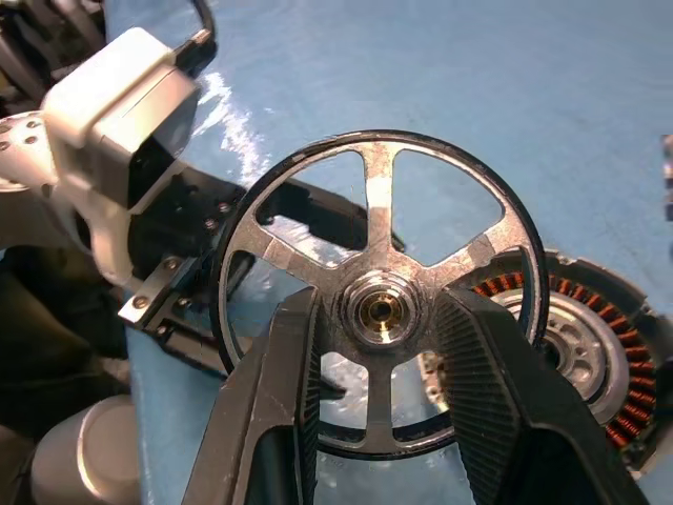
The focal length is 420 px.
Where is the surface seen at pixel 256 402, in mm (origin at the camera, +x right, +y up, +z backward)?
(-12, -23, -64)

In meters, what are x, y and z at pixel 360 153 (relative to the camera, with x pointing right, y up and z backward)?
(0.007, 0.024, -0.100)

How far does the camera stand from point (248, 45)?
0.432 metres

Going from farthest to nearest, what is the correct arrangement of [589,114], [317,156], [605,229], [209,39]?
[589,114], [605,229], [209,39], [317,156]

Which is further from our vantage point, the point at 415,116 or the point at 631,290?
the point at 415,116

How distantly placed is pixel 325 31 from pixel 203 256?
34.1cm

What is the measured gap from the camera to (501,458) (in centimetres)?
6.4

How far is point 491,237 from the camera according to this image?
0.331ft

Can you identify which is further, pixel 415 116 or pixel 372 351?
pixel 415 116

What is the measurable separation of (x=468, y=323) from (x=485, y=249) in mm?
29

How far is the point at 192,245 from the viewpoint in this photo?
6.25 inches

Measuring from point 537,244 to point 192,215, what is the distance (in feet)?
0.395

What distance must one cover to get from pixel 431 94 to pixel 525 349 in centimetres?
30.0

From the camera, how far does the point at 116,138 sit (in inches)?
4.51

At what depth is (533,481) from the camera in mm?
62

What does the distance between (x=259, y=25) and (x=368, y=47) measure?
147 millimetres

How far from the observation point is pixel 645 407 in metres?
0.149

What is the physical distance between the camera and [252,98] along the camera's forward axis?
36.9 centimetres

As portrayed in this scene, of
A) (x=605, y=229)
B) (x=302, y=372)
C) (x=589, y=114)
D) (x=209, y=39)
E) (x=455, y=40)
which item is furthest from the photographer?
(x=455, y=40)

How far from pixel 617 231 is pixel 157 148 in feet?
0.789

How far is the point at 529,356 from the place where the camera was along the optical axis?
0.227 feet

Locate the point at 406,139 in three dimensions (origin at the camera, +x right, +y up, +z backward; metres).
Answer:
(0.018, 0.027, -0.099)
